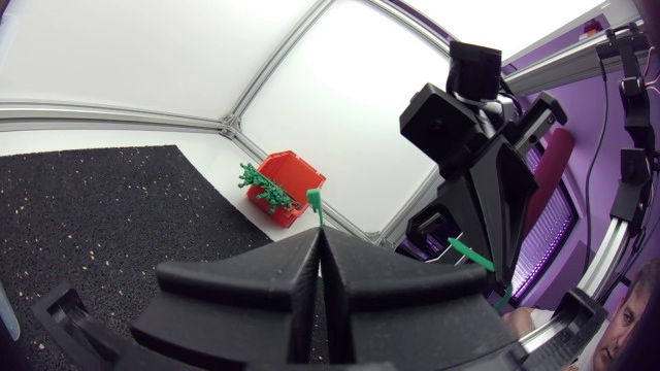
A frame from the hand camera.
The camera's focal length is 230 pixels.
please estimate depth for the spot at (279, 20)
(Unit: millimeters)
670 millimeters
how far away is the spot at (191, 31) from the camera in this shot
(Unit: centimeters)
42.2 centimeters
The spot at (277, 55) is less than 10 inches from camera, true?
nope
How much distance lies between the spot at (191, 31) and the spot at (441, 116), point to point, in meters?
0.557 meters
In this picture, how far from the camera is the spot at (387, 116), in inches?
30.3 inches
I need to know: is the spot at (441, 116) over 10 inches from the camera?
nope
